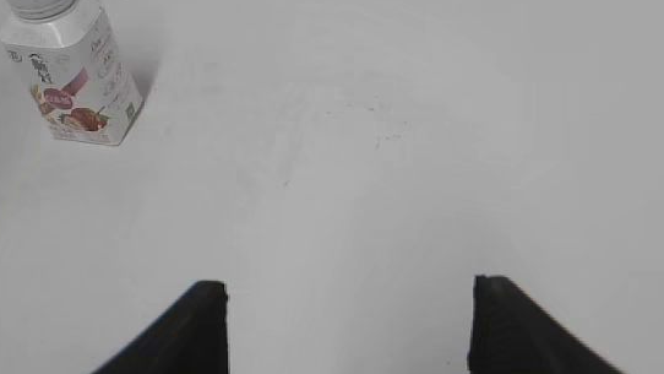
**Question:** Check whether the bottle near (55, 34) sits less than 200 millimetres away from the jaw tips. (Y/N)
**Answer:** N

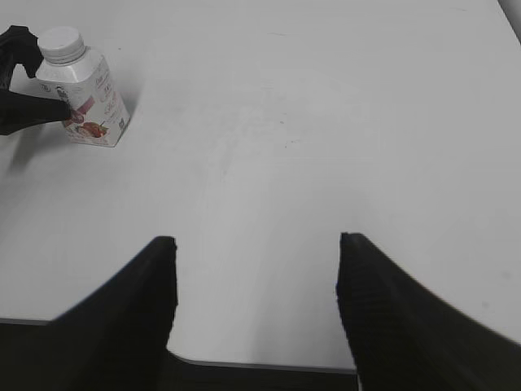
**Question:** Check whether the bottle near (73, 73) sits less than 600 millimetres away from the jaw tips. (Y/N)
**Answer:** Y

